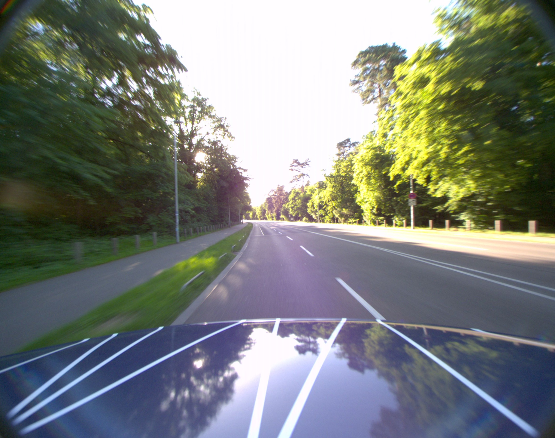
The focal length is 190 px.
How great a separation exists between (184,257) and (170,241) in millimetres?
6930

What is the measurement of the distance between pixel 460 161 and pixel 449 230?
7158 millimetres

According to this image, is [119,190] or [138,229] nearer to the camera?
[119,190]

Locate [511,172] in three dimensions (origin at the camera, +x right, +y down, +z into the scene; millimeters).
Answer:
(13604, -2836, 11371)

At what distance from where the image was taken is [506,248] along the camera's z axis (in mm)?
8228

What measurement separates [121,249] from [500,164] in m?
21.8

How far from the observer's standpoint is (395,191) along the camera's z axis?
25169 mm

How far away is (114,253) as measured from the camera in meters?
8.45

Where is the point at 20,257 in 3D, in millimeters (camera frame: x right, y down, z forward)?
(-8639, 1208, 6519)

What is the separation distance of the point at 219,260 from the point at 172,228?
480 inches

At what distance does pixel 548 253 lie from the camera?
717 cm

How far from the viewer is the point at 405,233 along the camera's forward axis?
1557 centimetres

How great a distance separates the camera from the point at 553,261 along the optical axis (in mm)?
6102

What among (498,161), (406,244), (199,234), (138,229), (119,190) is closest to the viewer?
(406,244)

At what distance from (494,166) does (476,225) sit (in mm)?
6732

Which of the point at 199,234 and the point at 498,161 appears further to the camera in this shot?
the point at 199,234

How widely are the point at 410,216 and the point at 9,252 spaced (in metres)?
28.2

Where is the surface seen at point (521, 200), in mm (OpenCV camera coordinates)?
(16093, -1351, 12926)

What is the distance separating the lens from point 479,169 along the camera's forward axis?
37.1ft

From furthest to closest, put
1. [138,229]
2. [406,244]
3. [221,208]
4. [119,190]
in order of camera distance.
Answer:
[221,208], [138,229], [119,190], [406,244]

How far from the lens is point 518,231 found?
14.9 metres

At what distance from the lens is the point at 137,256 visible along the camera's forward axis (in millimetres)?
9453

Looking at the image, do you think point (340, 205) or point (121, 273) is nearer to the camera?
point (121, 273)
